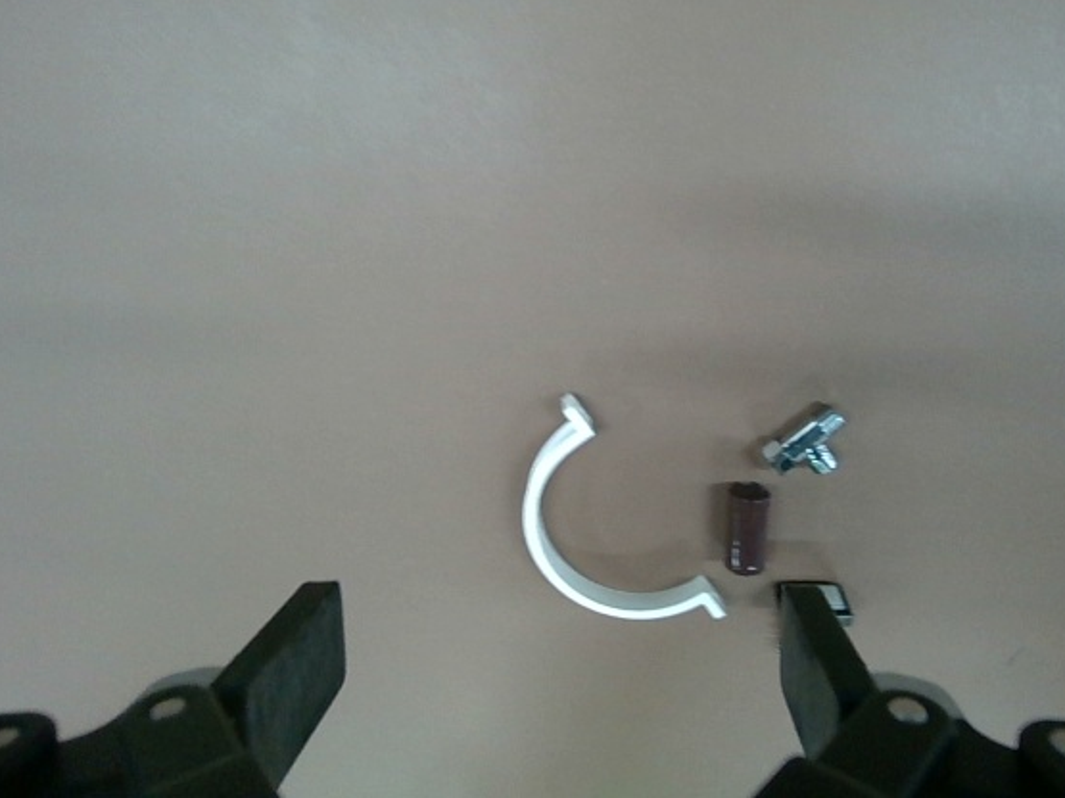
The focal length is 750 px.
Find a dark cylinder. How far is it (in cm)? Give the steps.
Position in the image: (749, 499)
Edges: (747, 574), (749, 484)
Size in pixels = √((749 - 747)² + (574 - 484)²) = 90 px
Physical size ≈ 6.6 cm
Depth = focal length × physical size / size in pixels = 750 × 6.6 / 90 = 55.0 cm
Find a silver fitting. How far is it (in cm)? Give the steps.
Position in the image: (804, 447)
Edges: (780, 472), (845, 422)
Size in pixels = √((845 - 780)² + (472 - 422)²) = 82 px
Physical size ≈ 5.8 cm
Depth = focal length × physical size / size in pixels = 750 × 5.8 / 82 = 53.0 cm
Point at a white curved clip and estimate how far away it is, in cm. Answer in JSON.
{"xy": [609, 601], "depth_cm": 55.3}
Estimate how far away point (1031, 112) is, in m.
0.474
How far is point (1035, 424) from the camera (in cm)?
53.0
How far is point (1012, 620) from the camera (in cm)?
57.3
